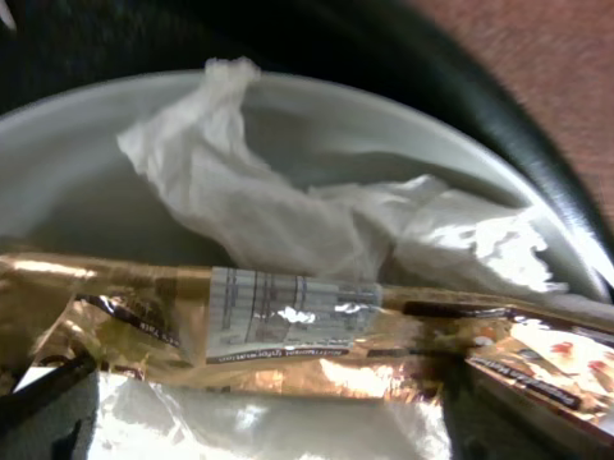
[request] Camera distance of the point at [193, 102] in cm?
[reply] 7.9
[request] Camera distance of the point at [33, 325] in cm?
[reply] 7.8
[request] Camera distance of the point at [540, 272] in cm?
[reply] 9.3
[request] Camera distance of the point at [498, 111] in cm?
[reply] 9.7
